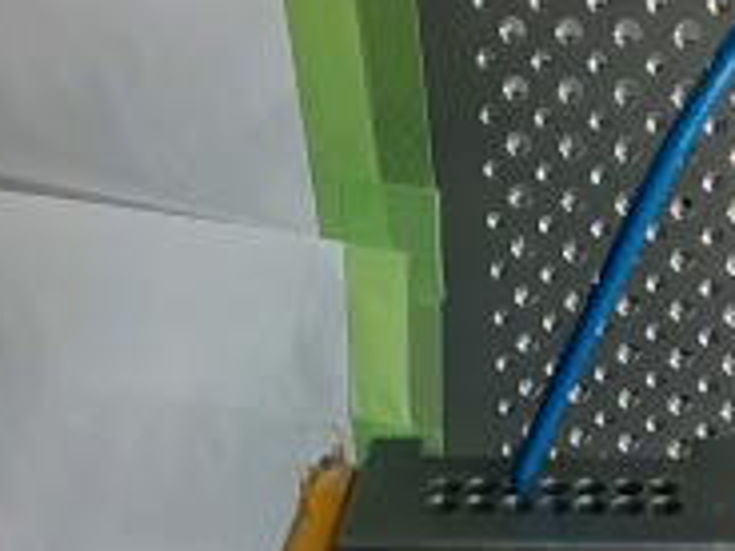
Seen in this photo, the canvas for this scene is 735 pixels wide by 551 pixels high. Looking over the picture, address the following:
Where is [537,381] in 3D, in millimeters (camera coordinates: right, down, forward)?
(66, 41, 464)

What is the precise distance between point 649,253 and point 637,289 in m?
0.015

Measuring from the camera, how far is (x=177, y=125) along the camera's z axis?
48.5cm

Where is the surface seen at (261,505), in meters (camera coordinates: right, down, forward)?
(-0.048, 0.106, 0.560)

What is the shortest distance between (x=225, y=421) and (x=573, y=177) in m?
0.209

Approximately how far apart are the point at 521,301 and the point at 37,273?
0.222 metres

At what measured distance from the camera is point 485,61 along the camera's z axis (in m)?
0.422

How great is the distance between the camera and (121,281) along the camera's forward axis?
534 millimetres

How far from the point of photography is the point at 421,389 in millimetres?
489

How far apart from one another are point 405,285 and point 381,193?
38 millimetres

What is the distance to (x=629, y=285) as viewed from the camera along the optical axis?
1.419 ft

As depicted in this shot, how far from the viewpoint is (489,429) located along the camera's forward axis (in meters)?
0.484

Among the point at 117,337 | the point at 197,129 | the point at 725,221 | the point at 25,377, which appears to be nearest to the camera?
the point at 725,221

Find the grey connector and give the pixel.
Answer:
(553,513)

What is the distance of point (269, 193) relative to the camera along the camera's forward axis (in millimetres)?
480

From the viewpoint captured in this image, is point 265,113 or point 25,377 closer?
point 265,113

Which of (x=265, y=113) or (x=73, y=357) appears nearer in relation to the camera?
(x=265, y=113)

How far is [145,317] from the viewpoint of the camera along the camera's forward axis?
1.765 ft

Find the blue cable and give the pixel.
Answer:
(645, 213)
